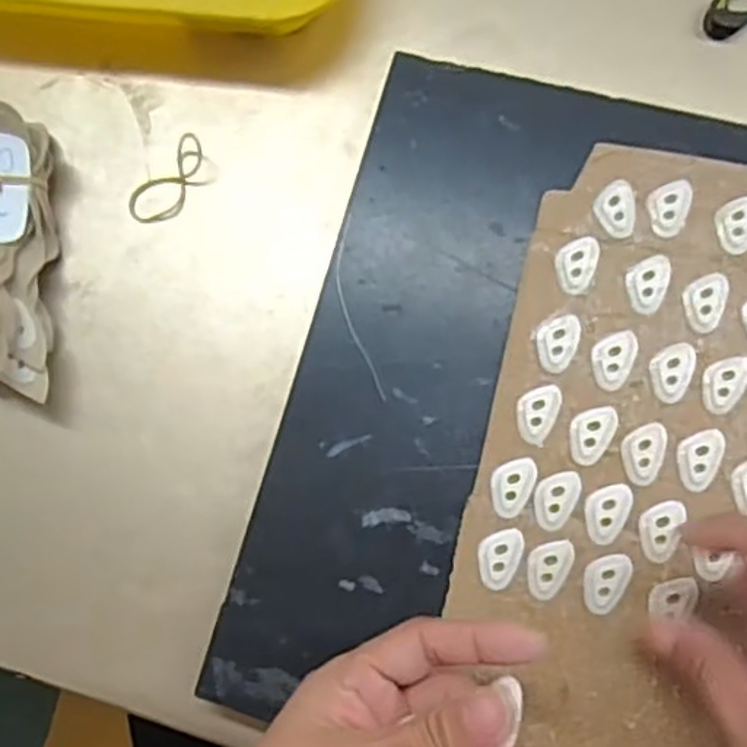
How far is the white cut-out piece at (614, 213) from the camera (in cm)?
35.7
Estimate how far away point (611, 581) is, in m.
0.336
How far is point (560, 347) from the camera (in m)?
0.350
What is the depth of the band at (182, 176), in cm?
40.8
